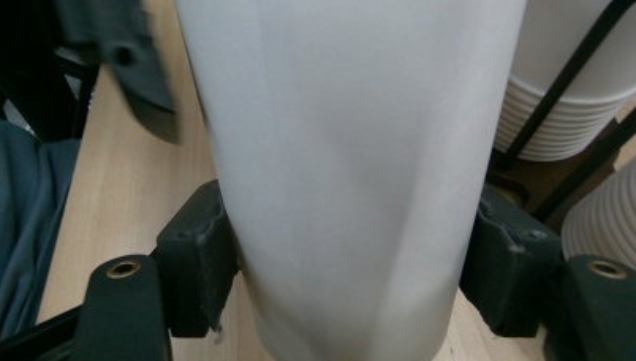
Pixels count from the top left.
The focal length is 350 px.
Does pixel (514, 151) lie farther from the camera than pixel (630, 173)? Yep
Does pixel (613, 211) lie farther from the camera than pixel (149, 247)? Nope
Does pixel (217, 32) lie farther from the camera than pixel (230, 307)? Nope
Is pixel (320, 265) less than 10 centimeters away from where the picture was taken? Yep
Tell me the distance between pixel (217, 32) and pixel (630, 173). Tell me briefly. 17.3 centimeters or so.
